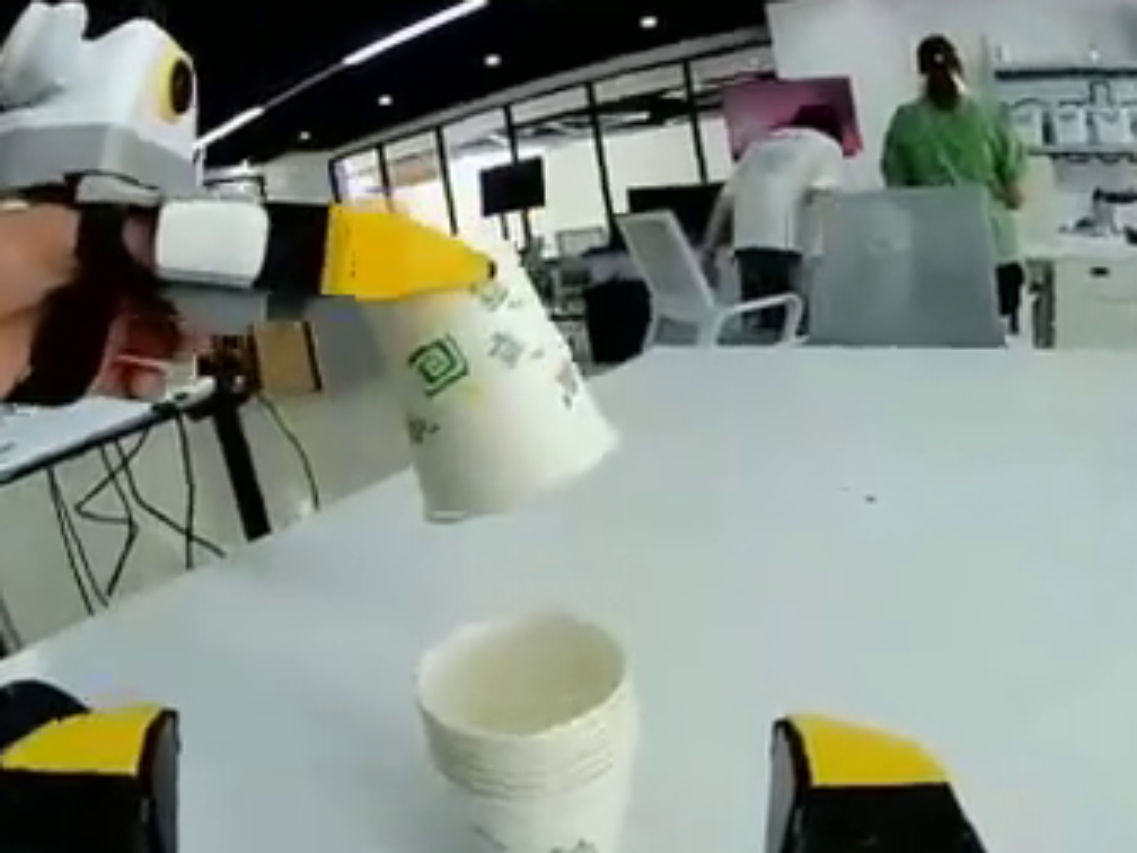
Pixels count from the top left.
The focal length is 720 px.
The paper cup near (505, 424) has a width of 6 centimetres.
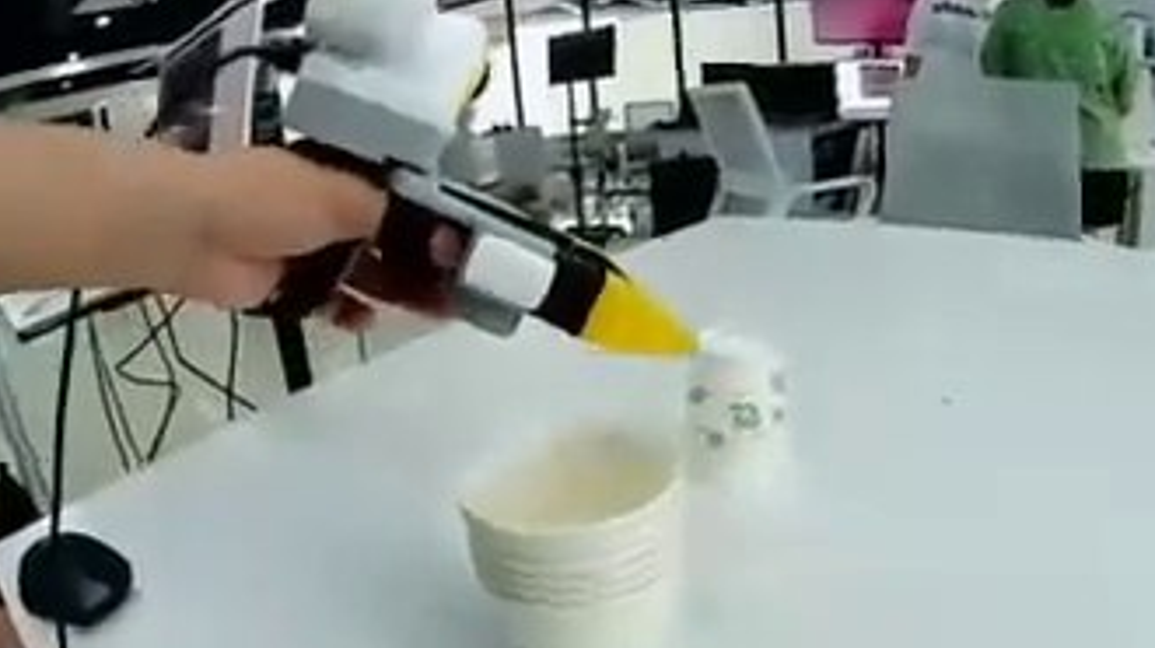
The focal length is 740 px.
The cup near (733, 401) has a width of 6 centimetres.
